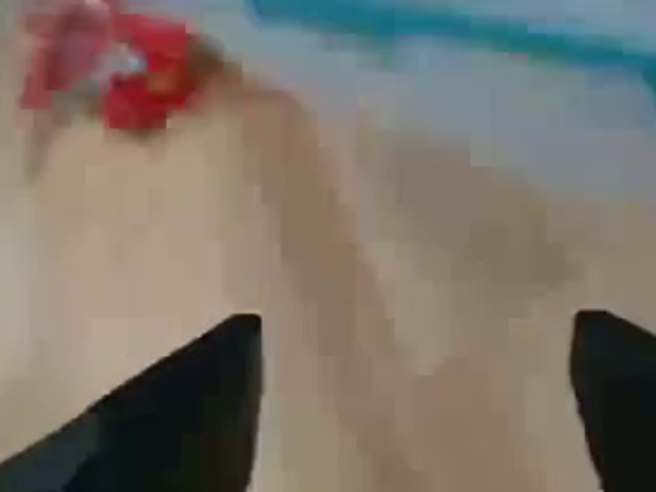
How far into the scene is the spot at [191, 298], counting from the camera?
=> Around 262mm.
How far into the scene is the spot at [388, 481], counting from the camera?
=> Around 181mm.
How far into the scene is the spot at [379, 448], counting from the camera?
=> Around 188mm.
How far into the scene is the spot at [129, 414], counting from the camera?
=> Around 73mm.
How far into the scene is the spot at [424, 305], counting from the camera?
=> Around 201mm.
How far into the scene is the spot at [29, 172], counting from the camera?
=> Around 391mm.
